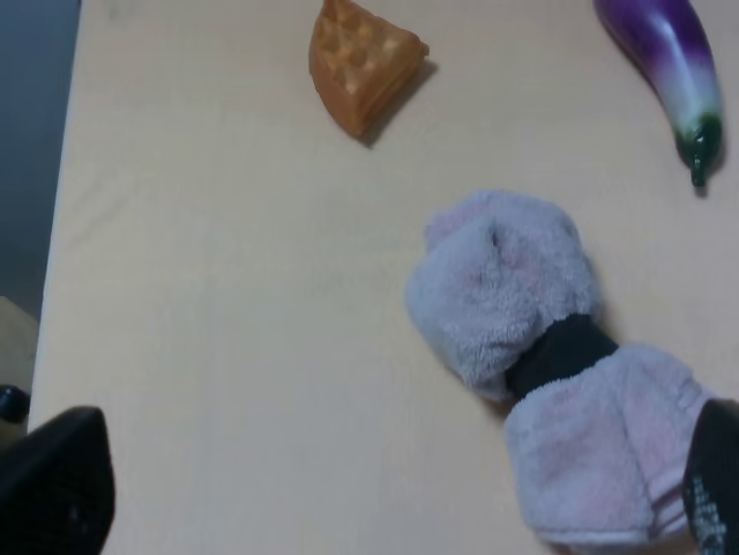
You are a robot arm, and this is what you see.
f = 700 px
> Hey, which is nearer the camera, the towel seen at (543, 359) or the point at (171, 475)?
the towel seen at (543, 359)
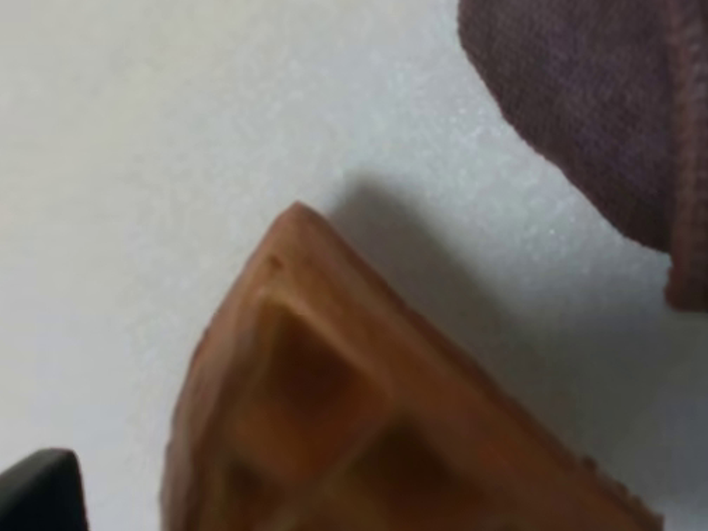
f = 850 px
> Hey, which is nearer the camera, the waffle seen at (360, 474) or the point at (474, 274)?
the waffle seen at (360, 474)
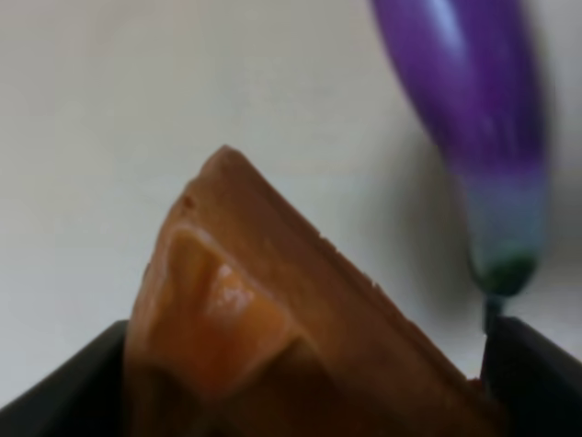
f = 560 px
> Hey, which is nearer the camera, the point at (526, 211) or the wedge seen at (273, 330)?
the wedge seen at (273, 330)
